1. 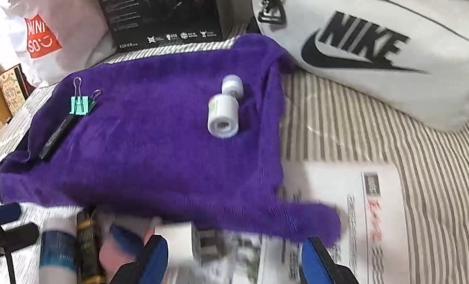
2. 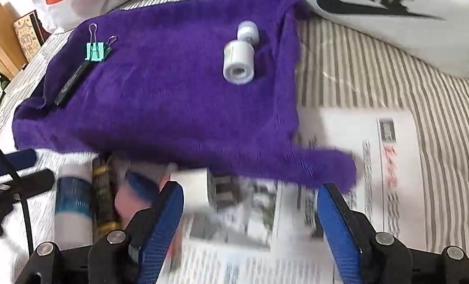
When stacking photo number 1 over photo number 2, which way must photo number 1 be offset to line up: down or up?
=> Up
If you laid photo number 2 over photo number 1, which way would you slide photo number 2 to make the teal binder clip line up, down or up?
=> Down
